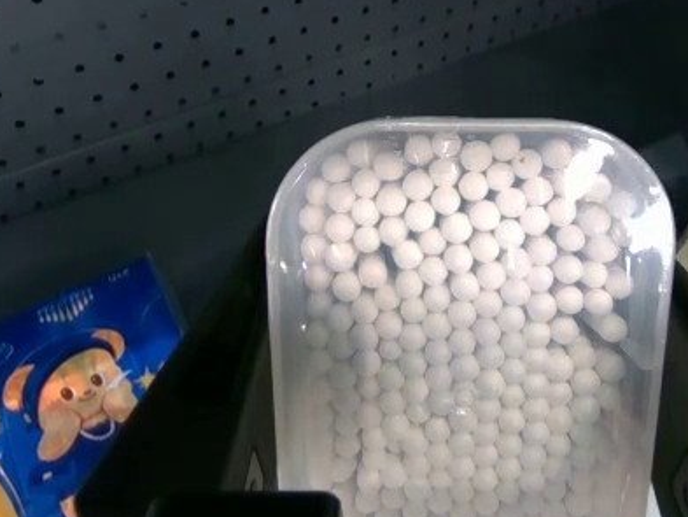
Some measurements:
Query: What distance separates the tissue pack near (x=23, y=396) from the camera, in centimetres? Roughly is fine. Digits only.
Result: 33
Query: In this picture, how far from the camera is the surface at (x=11, y=30), in centimetres? Roughly is fine. Digits only.
Result: 36
Query: What's the camera depth reading for the surface at (x=580, y=0), in centimetres? Roughly is fine. Digits only.
Result: 51
Query: Guess how far the surface at (x=23, y=512) is from the lens. Answer in centimetres. Roughly is fine. Digits only.
Result: 30
Query: I'd like to know which is nearer the camera: the surface at (x=681, y=186) or the surface at (x=519, y=55).
Result: surface at (x=681, y=186)
Query: What depth does the camera see the surface at (x=189, y=55) at, in centimetres? Roughly is fine. Digits only.
Result: 41
